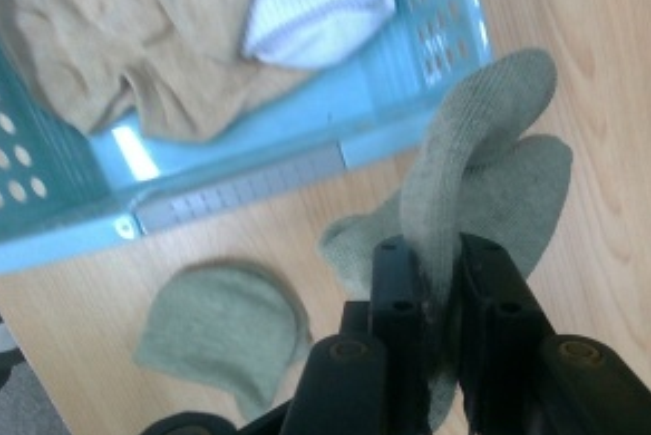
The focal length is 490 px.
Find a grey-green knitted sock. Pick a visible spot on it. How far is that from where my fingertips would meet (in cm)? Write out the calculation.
Where the fingertips would meet: pixel (425, 282), depth ≈ 11.2 cm
Grey-green knitted sock: pixel (226, 337), depth ≈ 26.8 cm
Forward = object depth - fingertip depth = 26.8 - 11.2 = 15.6 cm
Right of the fingertips ≈ -9.8 cm
Down from the fingertips ≈ 4.0 cm
Straight-line distance = √(forward² + right² + down²) = √(15.6² + (-9.8)² + 4.0²) = 18.9 cm
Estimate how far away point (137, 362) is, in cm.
25.7
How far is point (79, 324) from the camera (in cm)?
26.3
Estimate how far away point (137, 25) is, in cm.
22.5
